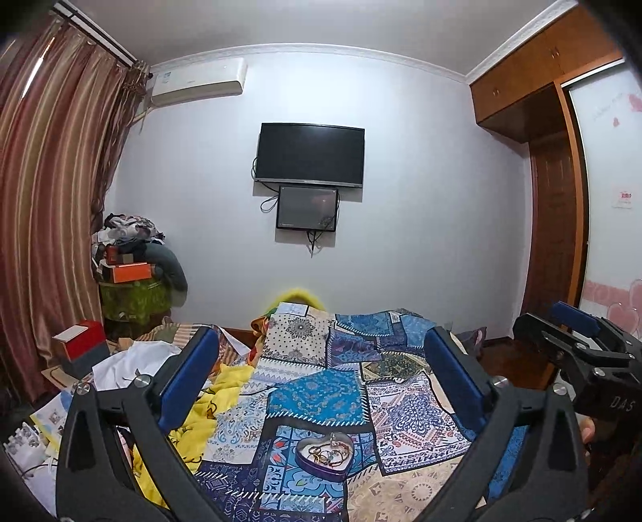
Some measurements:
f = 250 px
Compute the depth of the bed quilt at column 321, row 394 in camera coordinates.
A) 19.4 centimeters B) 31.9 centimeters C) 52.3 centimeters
C
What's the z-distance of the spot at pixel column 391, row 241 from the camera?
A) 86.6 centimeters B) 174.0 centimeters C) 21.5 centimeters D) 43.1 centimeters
B
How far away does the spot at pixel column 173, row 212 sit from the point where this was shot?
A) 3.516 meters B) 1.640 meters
B
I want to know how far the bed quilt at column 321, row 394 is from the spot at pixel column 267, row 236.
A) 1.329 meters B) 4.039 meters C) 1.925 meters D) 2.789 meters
A
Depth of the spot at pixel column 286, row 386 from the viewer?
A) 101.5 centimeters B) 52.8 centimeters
B
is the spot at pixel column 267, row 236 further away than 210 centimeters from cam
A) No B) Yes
A
